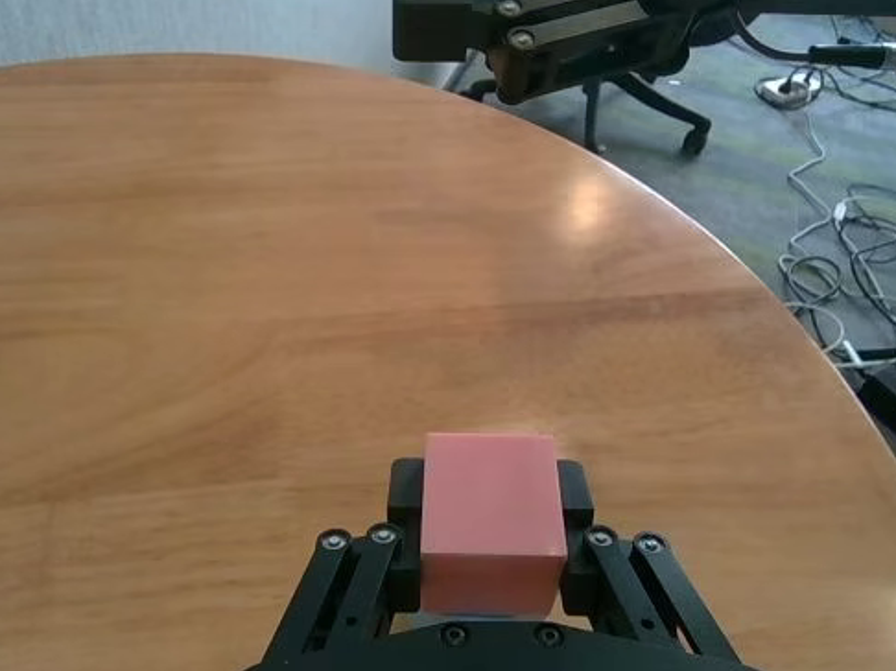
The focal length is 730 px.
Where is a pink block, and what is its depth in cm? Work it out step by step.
Position in the image: (493, 524)
Edges: (423, 524), (563, 524)
Apparent size = 563 - 423 = 140 px
True size ≈ 2.9 cm
Depth = focal length · true size / apparent size = 730 · 2.9 / 140 = 15.1 cm
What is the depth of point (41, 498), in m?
0.24
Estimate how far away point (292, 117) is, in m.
0.41
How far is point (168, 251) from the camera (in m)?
0.33
